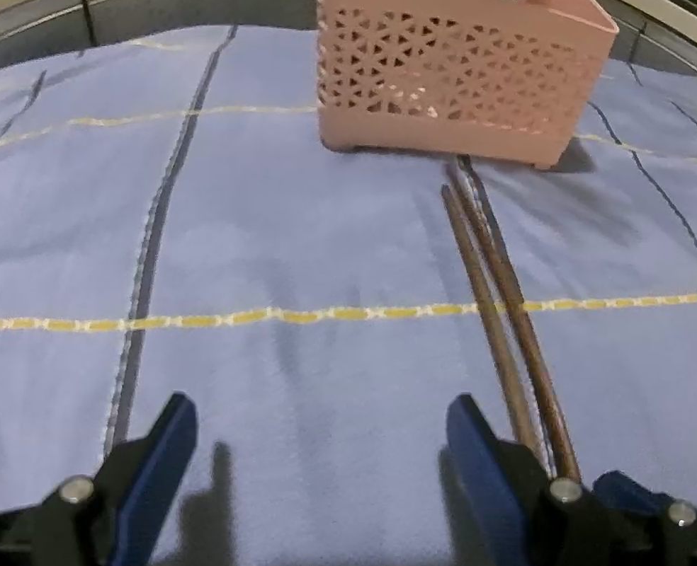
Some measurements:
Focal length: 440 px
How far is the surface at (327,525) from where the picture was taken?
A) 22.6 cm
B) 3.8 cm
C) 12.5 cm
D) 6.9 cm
C) 12.5 cm
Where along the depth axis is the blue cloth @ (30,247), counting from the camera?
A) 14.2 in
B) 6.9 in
B) 6.9 in
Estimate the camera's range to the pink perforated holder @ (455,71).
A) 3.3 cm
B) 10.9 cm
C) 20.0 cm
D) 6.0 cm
C) 20.0 cm
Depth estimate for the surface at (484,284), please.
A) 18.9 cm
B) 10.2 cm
A) 18.9 cm
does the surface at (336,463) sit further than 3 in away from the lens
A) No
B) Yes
B) Yes
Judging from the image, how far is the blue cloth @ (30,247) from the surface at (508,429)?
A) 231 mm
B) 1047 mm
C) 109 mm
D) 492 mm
A) 231 mm
